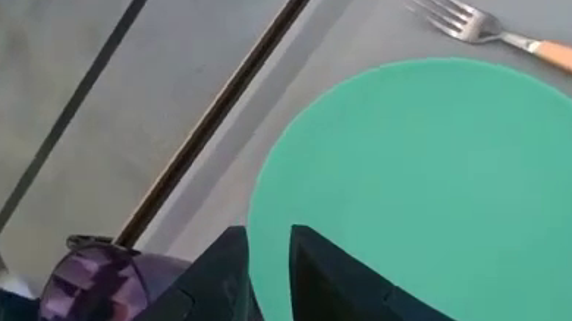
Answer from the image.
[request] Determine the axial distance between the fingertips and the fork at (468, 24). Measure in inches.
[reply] 10.3 in
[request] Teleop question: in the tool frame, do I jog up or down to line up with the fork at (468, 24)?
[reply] up
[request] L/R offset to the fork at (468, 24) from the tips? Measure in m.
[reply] 0.170 m to the right
